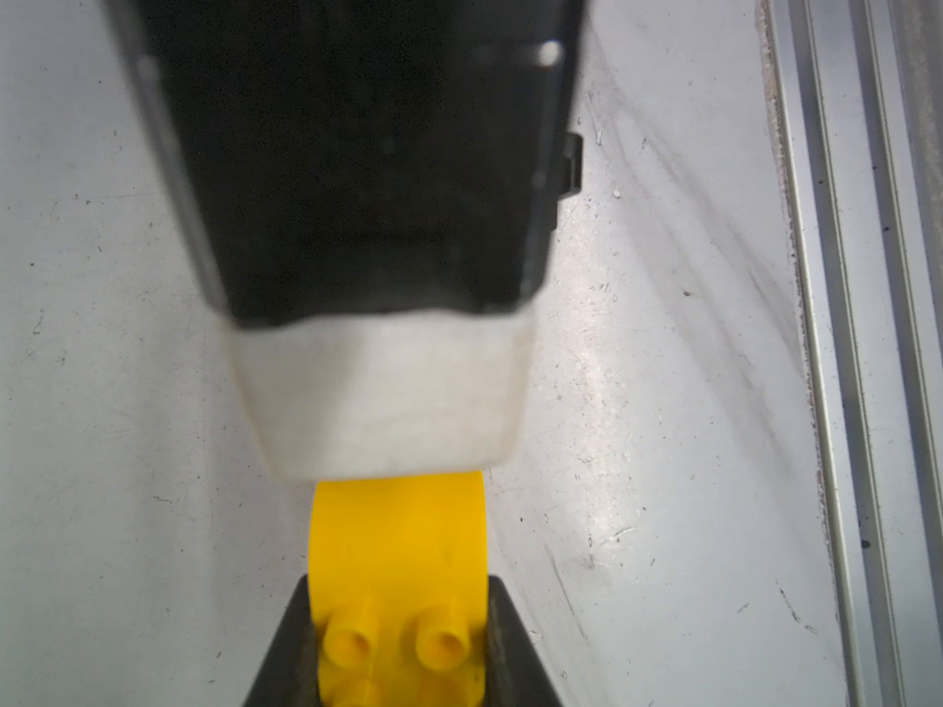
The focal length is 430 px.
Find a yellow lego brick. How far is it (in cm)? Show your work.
Position in the image: (397, 533)
Edge pixels: (310, 602), (486, 602)
Span in pixels = 486 - 310 = 176 px
Physical span ≈ 3.0 cm
Distance from the camera = focal length * physical span / span in pixels = 430 * 3.0 / 176 = 7.3 cm
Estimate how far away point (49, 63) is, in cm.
18.7
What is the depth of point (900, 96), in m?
0.202
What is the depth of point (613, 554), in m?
0.185
